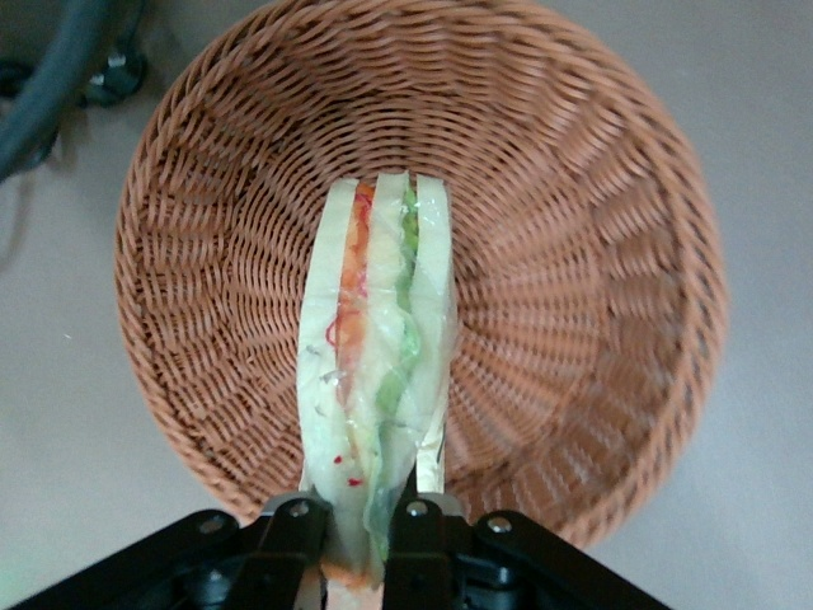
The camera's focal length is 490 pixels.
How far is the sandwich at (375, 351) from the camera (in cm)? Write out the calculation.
Actual size ≈ 12.2 cm
Endpoints: (360, 585), (387, 174)
Size in pixels = √((387 − 360)² + (585 − 174)²) = 412 px
Distance from the camera = focal length × actual size ÷ size in pixels = 490 × 12.2 ÷ 412 = 14.5 cm
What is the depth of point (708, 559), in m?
0.28
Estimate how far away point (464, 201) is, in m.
0.25
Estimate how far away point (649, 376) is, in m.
0.22
